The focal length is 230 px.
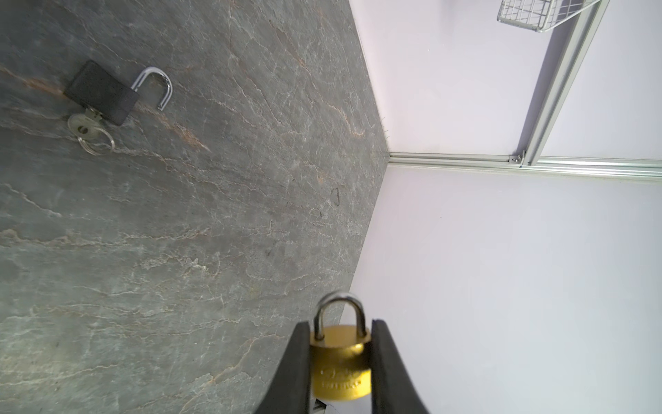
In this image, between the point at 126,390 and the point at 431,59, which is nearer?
the point at 126,390

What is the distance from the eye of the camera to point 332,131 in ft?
1.50

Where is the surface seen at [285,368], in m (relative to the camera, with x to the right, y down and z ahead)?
(-0.015, 0.045, 0.068)

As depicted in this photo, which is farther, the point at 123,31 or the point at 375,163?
the point at 375,163

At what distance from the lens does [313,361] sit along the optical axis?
0.08 metres

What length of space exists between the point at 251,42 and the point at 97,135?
0.621ft

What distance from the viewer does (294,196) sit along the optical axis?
38.6cm

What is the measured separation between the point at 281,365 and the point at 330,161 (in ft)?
1.37

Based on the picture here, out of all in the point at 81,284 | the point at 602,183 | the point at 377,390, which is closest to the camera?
the point at 377,390

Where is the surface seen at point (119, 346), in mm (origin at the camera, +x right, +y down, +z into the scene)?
(-189, 117, 203)

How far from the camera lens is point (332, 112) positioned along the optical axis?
17.73 inches

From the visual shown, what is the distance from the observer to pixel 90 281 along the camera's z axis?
0.596 ft

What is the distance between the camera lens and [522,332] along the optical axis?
1.703 feet

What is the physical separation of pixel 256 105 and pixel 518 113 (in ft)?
2.04

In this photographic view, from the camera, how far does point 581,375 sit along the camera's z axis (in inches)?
18.11

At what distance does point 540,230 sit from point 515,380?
1.096 feet

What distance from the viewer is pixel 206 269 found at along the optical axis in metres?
0.26
